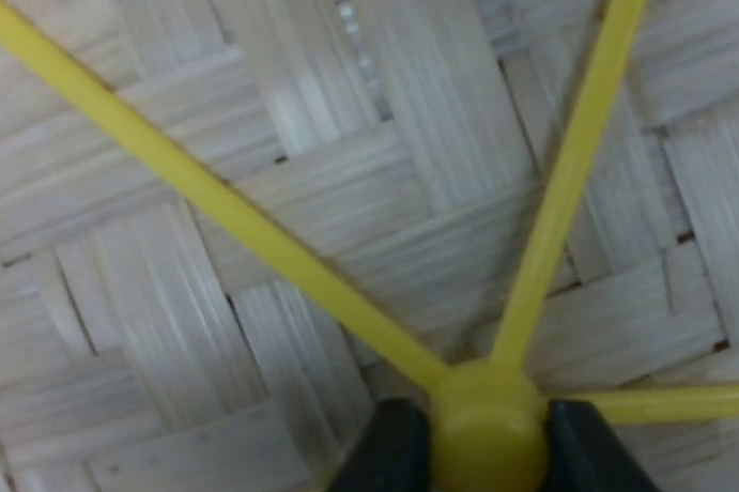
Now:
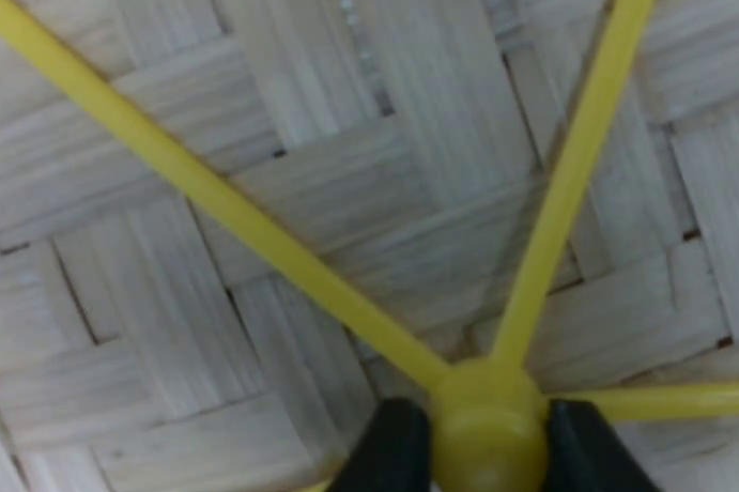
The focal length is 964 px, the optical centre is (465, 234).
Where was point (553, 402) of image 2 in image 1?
on the gripper
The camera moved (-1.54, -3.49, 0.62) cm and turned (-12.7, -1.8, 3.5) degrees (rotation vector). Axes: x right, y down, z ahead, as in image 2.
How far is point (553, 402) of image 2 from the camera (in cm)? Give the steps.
Same point in image 1: it moves with the camera, so can't triangulate
Estimated depth ≈ 11.9 cm
